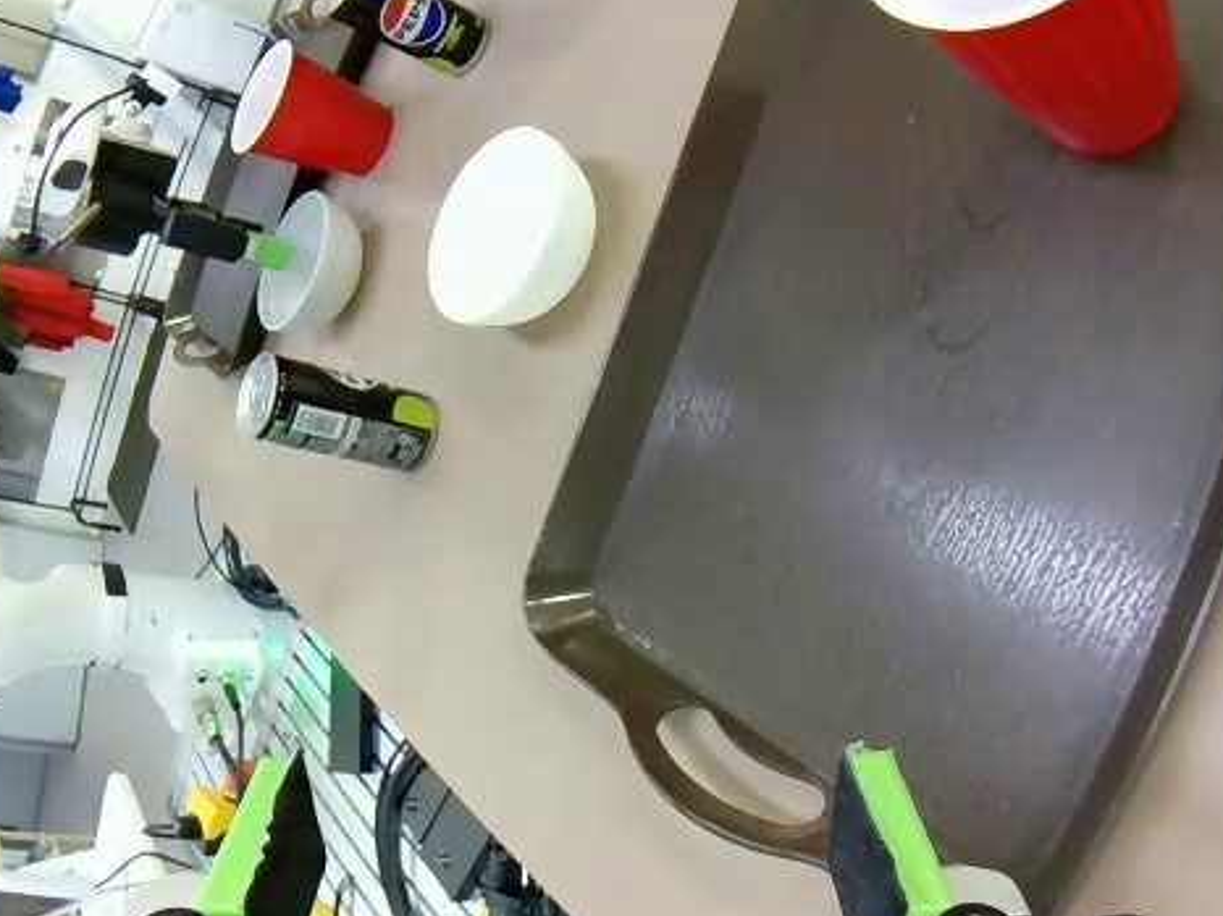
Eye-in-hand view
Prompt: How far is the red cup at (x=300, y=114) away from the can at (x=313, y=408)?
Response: ~284 millimetres

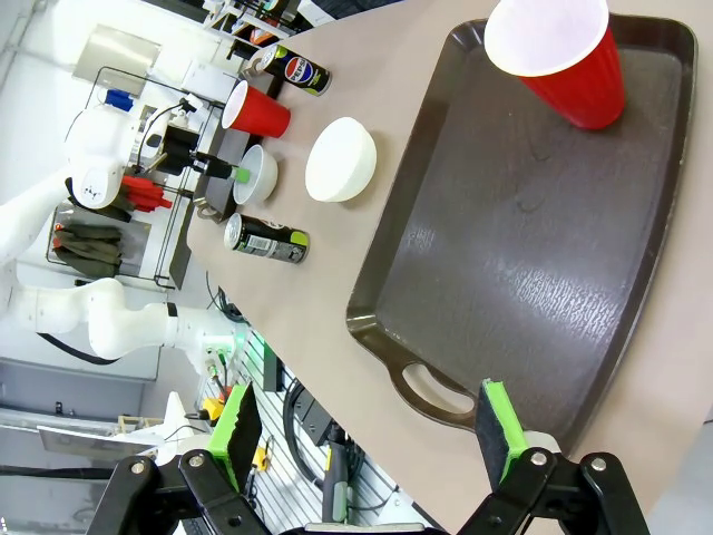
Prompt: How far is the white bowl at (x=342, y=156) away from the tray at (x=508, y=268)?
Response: ~248 millimetres

